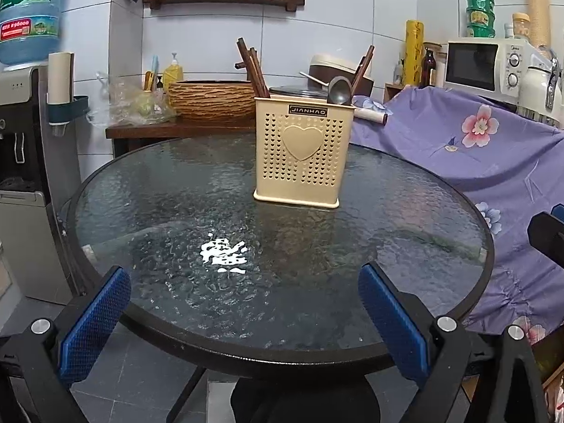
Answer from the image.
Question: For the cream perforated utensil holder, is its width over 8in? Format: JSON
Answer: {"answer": false}

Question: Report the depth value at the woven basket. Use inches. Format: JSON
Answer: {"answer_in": 37.4}

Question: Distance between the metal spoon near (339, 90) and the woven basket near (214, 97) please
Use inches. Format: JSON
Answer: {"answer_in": 24.9}

